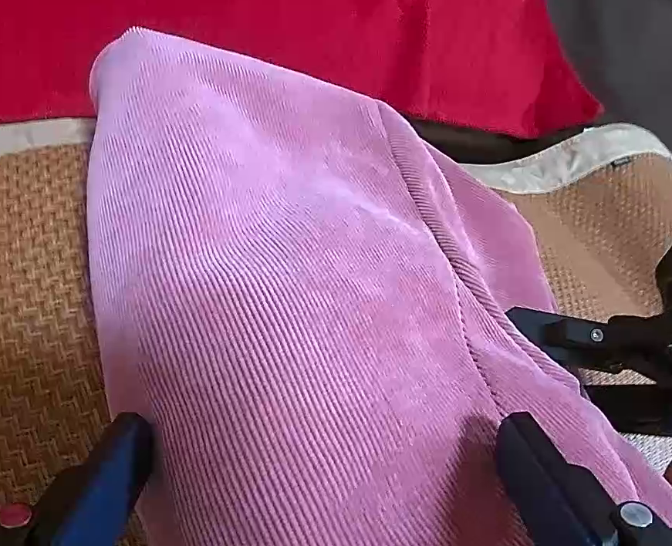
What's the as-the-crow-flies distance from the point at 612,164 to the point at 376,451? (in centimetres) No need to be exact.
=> 56 cm.
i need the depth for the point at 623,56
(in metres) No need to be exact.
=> 0.69 m.
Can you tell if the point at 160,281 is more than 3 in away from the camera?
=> Yes.
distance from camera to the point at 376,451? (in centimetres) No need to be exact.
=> 12 cm.
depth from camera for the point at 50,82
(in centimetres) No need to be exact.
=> 27 cm.
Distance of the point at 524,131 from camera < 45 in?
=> Yes.
